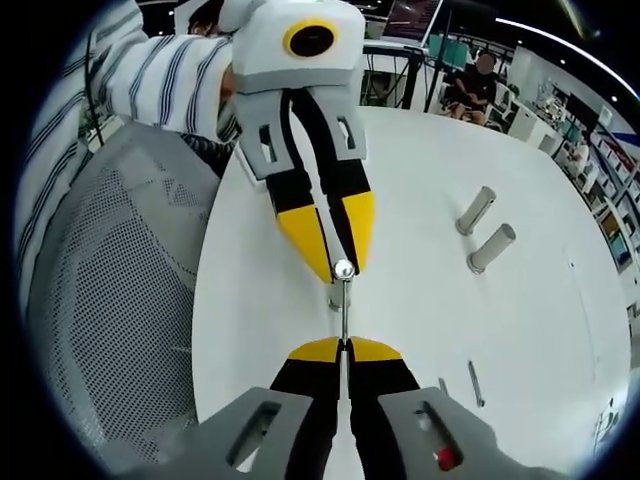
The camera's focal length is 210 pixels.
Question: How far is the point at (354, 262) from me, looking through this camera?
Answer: Roughly 12.8 cm

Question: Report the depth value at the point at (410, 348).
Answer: Roughly 15.5 cm

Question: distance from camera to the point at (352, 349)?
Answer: Roughly 9.9 cm

